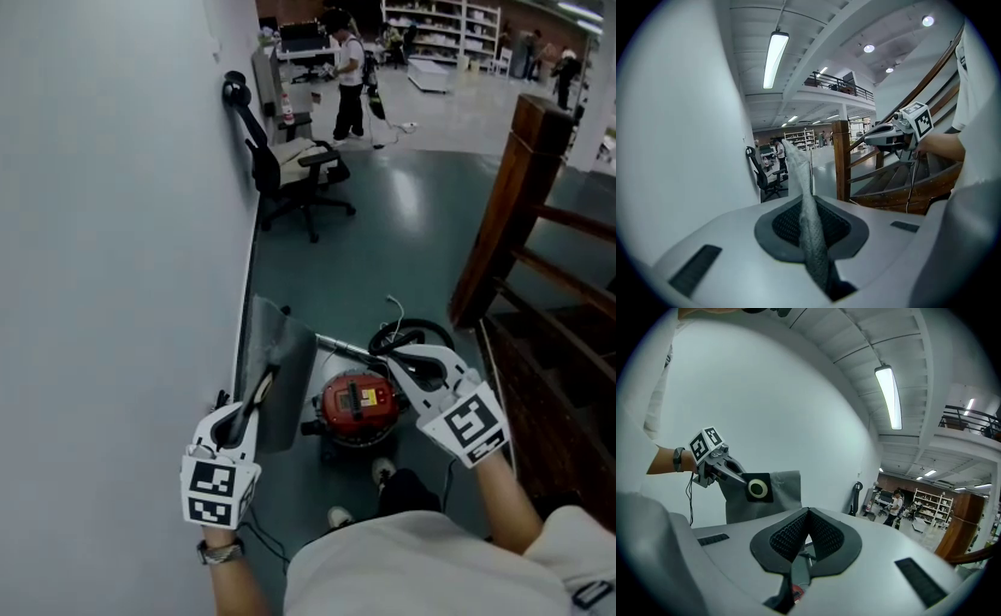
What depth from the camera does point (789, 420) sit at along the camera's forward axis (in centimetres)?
66.1

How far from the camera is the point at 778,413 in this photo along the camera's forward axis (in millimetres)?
600

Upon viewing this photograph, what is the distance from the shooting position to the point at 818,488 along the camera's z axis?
1.00 metres

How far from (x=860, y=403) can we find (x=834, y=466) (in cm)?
123.6

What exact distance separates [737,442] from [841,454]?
1.09 metres

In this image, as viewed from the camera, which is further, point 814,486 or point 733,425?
point 814,486

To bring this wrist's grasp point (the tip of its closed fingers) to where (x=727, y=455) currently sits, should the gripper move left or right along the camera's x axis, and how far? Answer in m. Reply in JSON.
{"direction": "left", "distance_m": 0.235}

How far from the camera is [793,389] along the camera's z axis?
621 mm

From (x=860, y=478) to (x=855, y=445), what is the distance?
75.5cm

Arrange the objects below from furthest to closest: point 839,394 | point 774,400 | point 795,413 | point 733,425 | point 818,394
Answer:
point 839,394, point 818,394, point 795,413, point 774,400, point 733,425

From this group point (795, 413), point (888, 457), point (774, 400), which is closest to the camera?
point (774, 400)

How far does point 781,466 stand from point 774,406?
17.61 inches

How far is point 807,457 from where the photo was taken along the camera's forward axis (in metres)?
0.83

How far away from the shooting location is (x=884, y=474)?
18.668ft

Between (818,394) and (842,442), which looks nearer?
(818,394)

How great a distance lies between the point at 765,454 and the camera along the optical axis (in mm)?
604

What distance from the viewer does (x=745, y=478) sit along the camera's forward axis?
0.21 m

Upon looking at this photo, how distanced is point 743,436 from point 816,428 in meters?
0.61

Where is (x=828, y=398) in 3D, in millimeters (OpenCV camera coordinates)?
(203, -698, 855)

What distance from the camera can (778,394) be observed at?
0.56 metres

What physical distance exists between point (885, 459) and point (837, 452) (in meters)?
4.37

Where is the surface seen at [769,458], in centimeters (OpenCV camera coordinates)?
(-29.2, -3.0, 62.7)

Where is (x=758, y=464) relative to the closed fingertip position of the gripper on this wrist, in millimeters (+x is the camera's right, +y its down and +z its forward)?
(-351, -44, 481)

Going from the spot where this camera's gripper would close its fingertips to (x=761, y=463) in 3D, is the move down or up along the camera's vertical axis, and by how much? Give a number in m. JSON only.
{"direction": "up", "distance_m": 0.048}

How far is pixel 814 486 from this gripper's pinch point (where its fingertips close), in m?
0.86

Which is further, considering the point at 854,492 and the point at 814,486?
the point at 854,492

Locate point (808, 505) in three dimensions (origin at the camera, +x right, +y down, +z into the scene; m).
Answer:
(-0.019, 0.480, 0.946)
